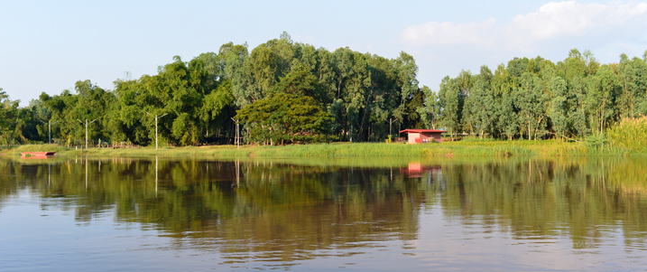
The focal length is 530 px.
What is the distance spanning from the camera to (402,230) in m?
14.2

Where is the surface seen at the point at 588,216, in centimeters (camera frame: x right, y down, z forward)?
(817, 247, 1653)

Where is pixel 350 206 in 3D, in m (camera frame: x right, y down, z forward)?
(1.00, 2.60, 19.56)

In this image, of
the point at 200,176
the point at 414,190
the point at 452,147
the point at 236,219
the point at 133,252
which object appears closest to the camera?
the point at 133,252

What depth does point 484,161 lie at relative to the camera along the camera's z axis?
53093mm

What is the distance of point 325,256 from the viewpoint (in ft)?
36.3

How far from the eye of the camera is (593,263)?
1043 centimetres

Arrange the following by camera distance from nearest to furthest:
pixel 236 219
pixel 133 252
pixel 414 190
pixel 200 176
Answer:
pixel 133 252 → pixel 236 219 → pixel 414 190 → pixel 200 176

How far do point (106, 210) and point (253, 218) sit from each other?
588 centimetres

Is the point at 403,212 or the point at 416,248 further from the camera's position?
the point at 403,212

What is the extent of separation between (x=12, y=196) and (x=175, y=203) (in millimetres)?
8670

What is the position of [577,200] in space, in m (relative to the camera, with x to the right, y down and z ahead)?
(9.80, 2.48, 20.75)

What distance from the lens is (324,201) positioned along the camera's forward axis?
69.0 feet

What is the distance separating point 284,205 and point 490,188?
36.9ft

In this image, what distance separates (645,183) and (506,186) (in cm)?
689

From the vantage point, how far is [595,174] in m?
33.3

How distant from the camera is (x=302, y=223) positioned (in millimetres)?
15498

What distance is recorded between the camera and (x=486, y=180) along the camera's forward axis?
30597 millimetres

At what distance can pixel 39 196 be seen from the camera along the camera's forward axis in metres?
23.3

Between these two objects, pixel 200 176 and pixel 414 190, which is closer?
pixel 414 190

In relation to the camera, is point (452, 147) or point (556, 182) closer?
point (556, 182)

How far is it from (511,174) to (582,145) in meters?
33.4

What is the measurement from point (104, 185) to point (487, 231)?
71.7 ft
